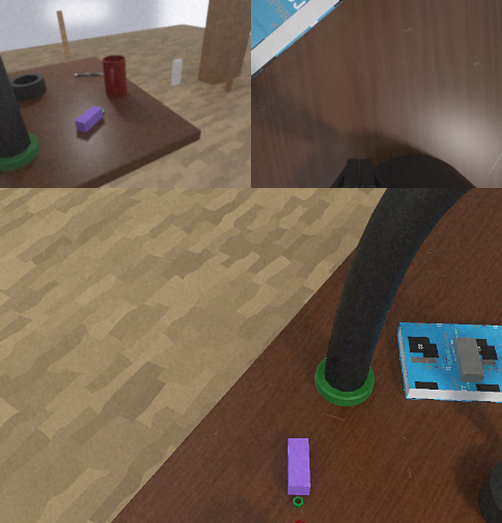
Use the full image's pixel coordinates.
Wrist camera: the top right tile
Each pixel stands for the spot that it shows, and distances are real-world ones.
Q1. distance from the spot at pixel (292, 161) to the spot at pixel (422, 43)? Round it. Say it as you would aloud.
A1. fourteen centimetres

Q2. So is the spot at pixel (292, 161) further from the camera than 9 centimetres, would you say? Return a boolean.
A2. true

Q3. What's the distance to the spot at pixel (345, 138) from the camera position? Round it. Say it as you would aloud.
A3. twelve centimetres

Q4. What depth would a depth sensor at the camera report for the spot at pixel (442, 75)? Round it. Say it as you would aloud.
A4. twelve centimetres

